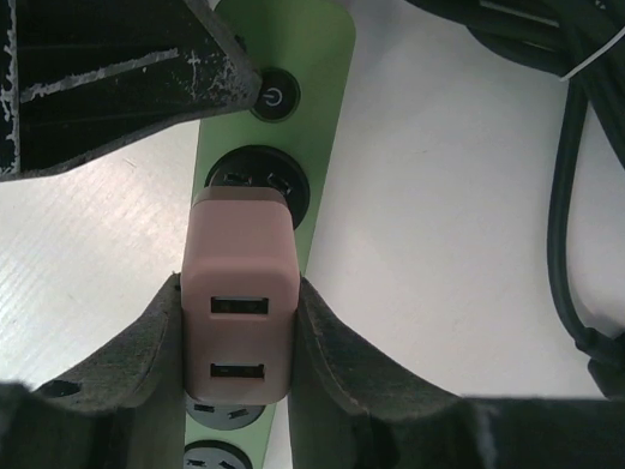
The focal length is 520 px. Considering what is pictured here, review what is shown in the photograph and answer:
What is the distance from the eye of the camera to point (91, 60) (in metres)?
0.12

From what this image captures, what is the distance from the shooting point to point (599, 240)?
0.23 m

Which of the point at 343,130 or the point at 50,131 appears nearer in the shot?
the point at 50,131

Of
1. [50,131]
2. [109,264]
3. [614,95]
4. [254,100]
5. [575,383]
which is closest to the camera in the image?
[50,131]

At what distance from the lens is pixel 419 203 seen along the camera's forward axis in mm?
219

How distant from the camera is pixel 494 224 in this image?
22.6 centimetres

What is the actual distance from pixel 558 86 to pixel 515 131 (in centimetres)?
2.1

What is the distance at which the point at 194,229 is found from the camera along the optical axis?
123mm

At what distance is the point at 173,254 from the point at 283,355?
0.381 feet

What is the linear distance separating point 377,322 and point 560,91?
0.12m

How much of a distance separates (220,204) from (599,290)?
0.19 m

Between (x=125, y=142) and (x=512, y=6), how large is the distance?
13.1cm

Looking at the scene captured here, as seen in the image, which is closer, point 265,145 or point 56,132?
point 56,132

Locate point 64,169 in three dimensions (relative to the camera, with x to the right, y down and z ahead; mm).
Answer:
(-61, -16, 119)

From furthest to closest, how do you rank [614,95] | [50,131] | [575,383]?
[575,383] > [614,95] > [50,131]

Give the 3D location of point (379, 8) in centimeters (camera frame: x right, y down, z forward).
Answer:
(2.3, -8.0, 18.7)

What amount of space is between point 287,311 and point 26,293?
16.4 cm

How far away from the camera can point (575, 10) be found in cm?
16.6

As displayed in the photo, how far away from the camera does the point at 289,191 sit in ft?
0.59

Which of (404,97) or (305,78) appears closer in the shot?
(305,78)

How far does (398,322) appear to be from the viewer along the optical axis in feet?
0.80

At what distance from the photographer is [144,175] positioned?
8.04 inches

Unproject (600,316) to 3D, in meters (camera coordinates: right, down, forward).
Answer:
(0.127, 0.036, 0.249)
